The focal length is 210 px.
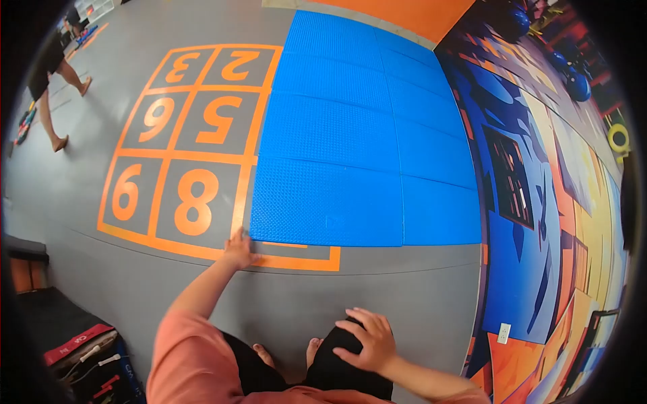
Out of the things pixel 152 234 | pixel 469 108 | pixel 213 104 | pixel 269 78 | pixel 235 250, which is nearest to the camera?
pixel 235 250

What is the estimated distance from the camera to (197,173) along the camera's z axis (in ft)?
2.315

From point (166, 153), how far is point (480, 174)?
5.648 ft

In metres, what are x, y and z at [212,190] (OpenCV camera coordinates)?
(-0.415, -0.051, 0.716)

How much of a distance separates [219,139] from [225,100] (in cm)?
21.8

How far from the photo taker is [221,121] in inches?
30.61

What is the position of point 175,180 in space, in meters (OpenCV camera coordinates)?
(-0.587, -0.092, 0.686)

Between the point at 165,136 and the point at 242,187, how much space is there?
478 millimetres

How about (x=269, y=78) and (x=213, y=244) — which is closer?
(x=213, y=244)

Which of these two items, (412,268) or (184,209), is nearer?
(184,209)

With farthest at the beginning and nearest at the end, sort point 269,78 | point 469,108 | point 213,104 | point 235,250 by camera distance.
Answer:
point 469,108, point 269,78, point 213,104, point 235,250

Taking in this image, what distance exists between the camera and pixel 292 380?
0.645 m

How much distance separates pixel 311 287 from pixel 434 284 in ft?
2.109

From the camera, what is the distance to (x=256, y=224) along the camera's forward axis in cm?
71.6

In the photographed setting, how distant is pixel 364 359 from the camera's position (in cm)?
31.3

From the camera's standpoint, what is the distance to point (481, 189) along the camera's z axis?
1.002m

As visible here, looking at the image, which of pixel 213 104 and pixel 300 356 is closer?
pixel 300 356

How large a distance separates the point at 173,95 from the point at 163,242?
737 mm

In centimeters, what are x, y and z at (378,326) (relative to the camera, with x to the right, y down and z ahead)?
(11.6, 25.1, 35.6)

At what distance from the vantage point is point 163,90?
0.769m

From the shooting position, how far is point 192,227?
0.661 m

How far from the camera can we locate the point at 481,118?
979 millimetres

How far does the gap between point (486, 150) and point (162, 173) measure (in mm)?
1753
